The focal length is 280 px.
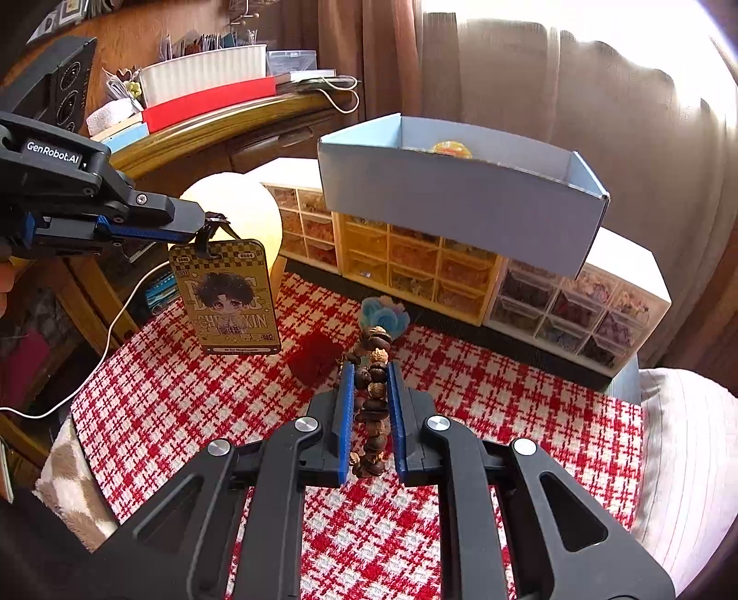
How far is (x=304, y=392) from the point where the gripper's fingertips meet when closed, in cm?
13.0

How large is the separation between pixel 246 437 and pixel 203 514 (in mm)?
191

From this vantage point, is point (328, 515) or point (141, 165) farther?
point (141, 165)

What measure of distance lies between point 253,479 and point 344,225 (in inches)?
11.34

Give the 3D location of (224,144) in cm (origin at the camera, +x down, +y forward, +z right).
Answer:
(-27.8, 40.8, -25.7)

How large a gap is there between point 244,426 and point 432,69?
3.024 feet

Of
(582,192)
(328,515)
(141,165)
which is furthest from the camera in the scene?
(141,165)

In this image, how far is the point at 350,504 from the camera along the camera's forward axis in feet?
0.548

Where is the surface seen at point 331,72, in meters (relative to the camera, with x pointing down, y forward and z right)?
(-0.563, 0.537, -0.091)

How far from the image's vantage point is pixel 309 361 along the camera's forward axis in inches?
9.62

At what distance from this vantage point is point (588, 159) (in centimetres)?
53.9

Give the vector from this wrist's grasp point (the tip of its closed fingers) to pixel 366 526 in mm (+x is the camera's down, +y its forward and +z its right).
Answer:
(123, 25, -2)

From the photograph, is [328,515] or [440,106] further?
[440,106]

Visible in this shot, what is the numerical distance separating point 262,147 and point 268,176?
0.234 meters

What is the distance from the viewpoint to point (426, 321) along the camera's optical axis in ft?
0.974

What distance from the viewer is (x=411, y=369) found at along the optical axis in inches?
10.04

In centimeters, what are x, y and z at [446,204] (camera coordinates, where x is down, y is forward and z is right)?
(-6.5, 18.2, 5.3)

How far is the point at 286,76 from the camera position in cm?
45.7

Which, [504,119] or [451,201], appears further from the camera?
[504,119]

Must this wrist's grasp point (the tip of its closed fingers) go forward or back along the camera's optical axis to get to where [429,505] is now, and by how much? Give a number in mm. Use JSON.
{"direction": "forward", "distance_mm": 33}

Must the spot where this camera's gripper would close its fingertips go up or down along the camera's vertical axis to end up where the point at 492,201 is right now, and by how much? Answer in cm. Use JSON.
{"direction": "up", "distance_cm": 10.0}

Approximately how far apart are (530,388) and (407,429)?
0.700 feet

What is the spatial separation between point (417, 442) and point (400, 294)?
262mm

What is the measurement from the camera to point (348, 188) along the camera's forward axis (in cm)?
21.5

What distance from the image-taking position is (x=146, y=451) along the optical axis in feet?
0.603

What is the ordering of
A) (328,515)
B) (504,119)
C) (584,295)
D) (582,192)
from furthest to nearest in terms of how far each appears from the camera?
(504,119) > (584,295) > (328,515) > (582,192)

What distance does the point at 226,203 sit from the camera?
0.218m
